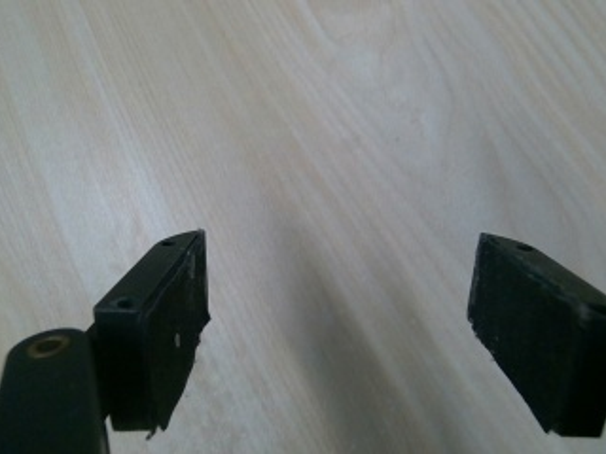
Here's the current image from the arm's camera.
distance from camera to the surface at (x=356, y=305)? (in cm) The picture puts the surface at (x=356, y=305) at a depth of 13.8 centimetres.
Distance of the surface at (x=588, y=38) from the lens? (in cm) Looking through the camera, the surface at (x=588, y=38) is about 15.0 centimetres away.
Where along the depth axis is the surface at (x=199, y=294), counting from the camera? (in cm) In this image, the depth of the surface at (x=199, y=294) is roughly 9.4 centimetres.
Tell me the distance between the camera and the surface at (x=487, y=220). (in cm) The camera sees the surface at (x=487, y=220) at a depth of 14.0 centimetres.
